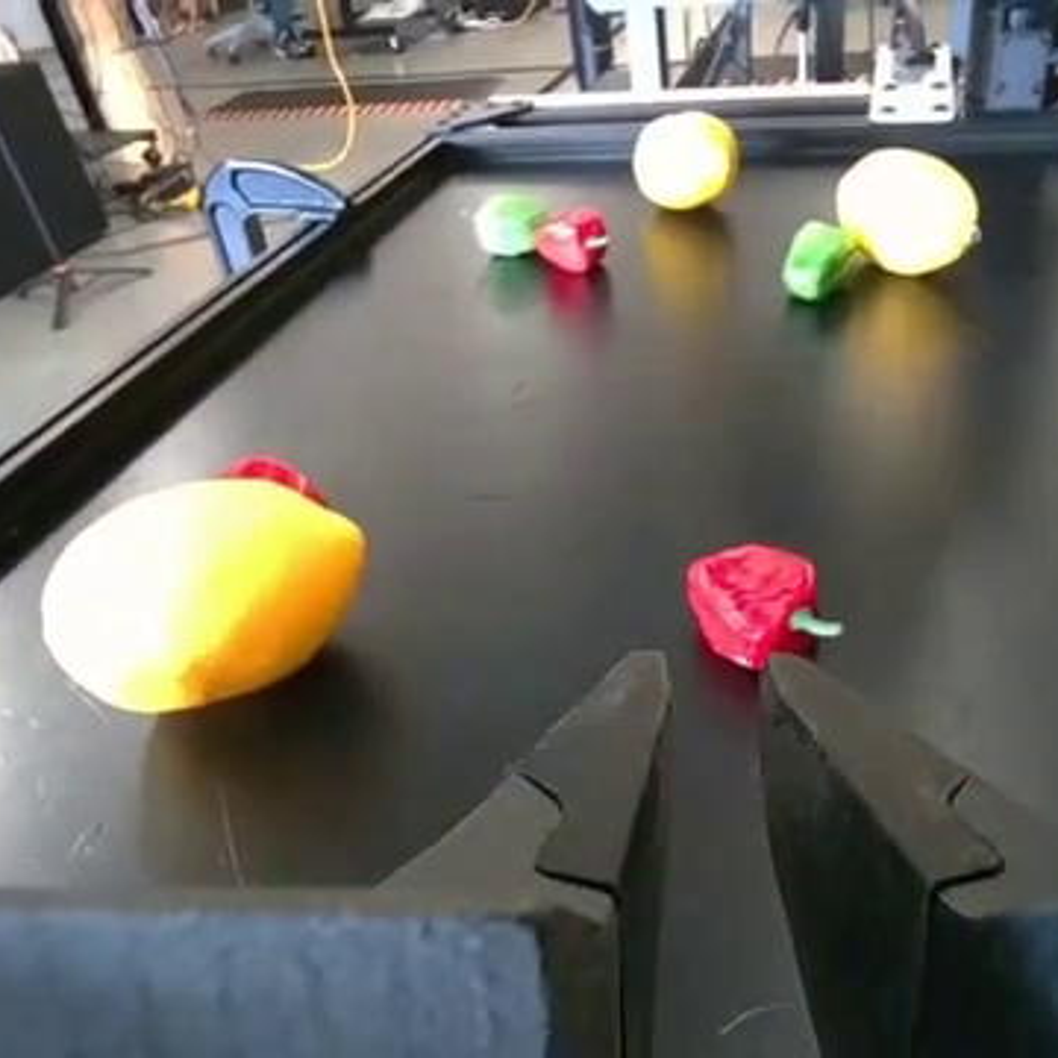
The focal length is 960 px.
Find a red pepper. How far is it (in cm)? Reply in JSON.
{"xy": [756, 601], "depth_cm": 24.4}
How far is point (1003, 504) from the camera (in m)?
0.29
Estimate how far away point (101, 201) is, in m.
3.29
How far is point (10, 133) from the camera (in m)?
2.89
